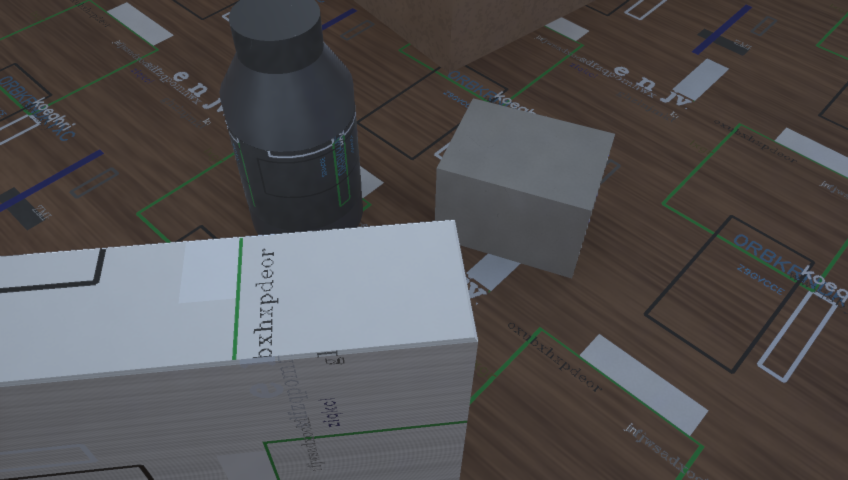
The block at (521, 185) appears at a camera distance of 26.6 centimeters.
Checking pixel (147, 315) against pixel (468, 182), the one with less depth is pixel (147, 315).
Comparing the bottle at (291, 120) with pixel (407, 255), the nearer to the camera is pixel (407, 255).
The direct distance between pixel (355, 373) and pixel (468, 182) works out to 12.1 centimeters.
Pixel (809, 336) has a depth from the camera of 27.4 centimeters.
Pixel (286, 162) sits 25.6 centimeters from the camera.
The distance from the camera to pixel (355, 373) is 16.8 centimeters.
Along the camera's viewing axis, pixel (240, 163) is 26.9 centimeters out.
